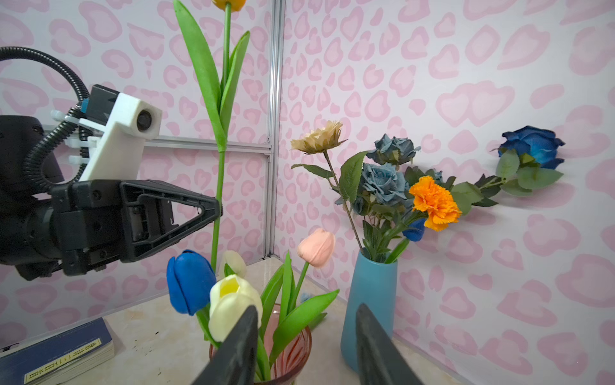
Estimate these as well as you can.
### Does a push to the left in the image carry the pink tulip at (315, 246) toward or away from the blue tulip at (190, 281)?
[A] toward [B] away from
A

### After a horizontal flip of the picture, would the blue tulip at (190, 281) sit further to the left or right than the pink tulip at (315, 246)?
[A] left [B] right
B

